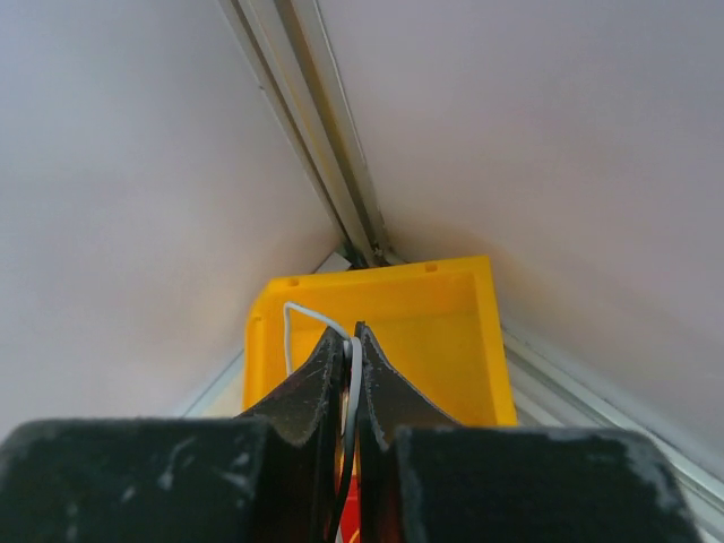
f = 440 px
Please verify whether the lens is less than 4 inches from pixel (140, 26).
No
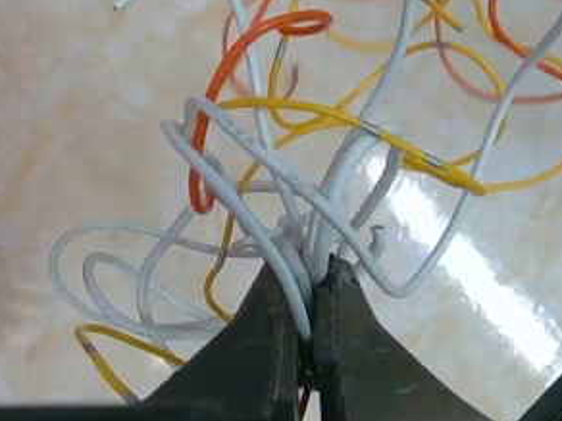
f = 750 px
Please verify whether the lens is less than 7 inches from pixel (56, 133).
No
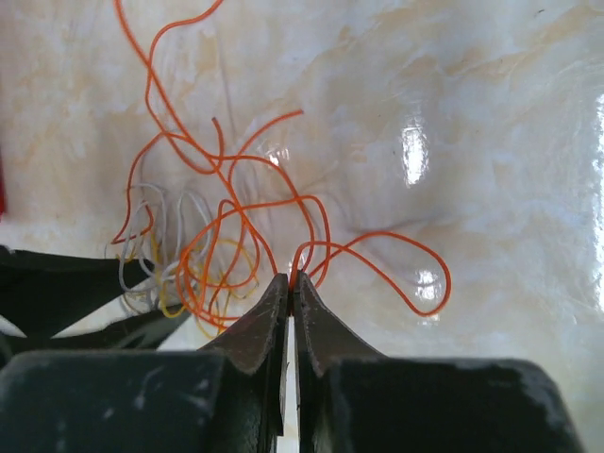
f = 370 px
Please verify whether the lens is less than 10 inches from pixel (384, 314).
Yes
